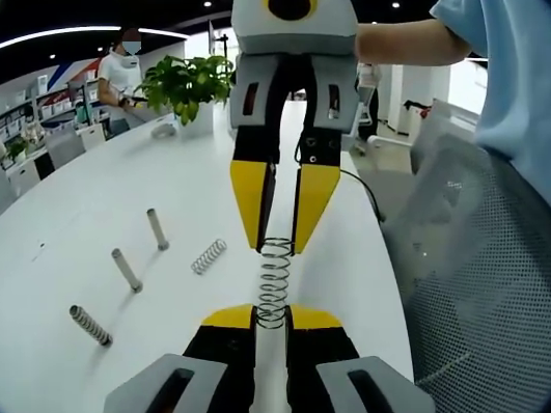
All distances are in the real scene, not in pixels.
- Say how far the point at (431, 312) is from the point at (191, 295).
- Close to 25.9 centimetres.
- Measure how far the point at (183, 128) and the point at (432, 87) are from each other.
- My estimate is 499.3 centimetres.
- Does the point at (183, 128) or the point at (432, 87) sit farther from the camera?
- The point at (432, 87) lies farther out.
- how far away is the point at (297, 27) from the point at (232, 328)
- About 15.9 centimetres.
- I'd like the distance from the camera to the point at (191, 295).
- Looks like 20.4 centimetres.
